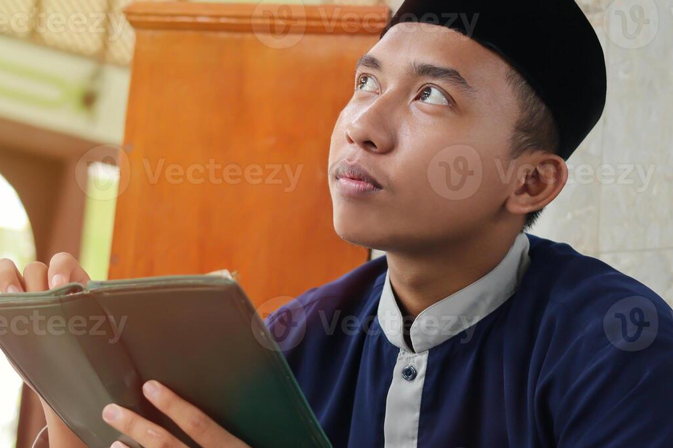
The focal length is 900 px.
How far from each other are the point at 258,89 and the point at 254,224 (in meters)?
0.38

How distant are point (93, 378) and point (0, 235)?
16.6 feet

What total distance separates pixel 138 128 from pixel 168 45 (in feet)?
0.83

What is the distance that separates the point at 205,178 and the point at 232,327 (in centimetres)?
147

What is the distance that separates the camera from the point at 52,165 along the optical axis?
598 centimetres

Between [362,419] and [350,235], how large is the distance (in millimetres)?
342

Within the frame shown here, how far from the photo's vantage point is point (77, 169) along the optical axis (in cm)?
592

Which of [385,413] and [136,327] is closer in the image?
[136,327]

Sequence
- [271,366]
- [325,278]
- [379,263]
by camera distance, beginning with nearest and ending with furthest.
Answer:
1. [271,366]
2. [379,263]
3. [325,278]

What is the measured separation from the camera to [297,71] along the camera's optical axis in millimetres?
2470

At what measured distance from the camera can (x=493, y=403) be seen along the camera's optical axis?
140 centimetres

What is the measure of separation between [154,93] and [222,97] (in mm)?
197

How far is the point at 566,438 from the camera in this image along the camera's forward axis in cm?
123

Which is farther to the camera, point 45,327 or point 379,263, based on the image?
point 379,263

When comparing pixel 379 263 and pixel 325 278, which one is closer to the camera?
pixel 379 263

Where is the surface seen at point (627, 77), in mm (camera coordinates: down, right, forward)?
(-339, 670, 2075)

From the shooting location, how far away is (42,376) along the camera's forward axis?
126 cm

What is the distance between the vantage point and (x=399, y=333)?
1540mm

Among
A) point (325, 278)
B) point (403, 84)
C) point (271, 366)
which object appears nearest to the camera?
point (271, 366)

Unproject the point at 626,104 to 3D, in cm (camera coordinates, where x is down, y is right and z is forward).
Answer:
(-28, 67, 207)

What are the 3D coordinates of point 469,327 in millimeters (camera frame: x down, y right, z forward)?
(170, 219, 1495)

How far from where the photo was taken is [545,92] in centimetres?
151

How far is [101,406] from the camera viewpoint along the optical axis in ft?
3.91
